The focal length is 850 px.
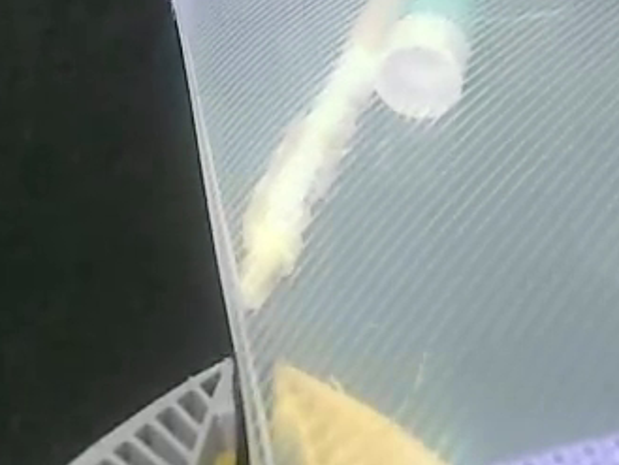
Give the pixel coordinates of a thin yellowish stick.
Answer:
[298, 189]

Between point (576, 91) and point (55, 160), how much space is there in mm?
150

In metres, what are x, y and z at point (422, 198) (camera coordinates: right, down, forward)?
(0.029, -0.009, 0.221)

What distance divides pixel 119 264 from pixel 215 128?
0.05 m

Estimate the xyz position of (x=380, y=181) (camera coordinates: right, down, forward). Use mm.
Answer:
(19, -13, 223)

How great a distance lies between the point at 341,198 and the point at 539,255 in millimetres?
52

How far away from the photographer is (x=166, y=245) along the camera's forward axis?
0.25 meters

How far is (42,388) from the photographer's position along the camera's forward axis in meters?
0.24

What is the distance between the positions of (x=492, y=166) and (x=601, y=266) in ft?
0.13

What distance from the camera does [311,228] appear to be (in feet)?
0.69

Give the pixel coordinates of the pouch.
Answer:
[572,243]

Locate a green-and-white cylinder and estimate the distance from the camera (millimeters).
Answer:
(435, 8), 249 millimeters

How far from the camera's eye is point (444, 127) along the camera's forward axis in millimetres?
234

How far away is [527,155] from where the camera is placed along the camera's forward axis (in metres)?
0.23

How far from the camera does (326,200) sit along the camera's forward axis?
21.7cm

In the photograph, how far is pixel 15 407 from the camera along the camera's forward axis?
0.779 ft

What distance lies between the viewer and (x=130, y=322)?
24.3 cm
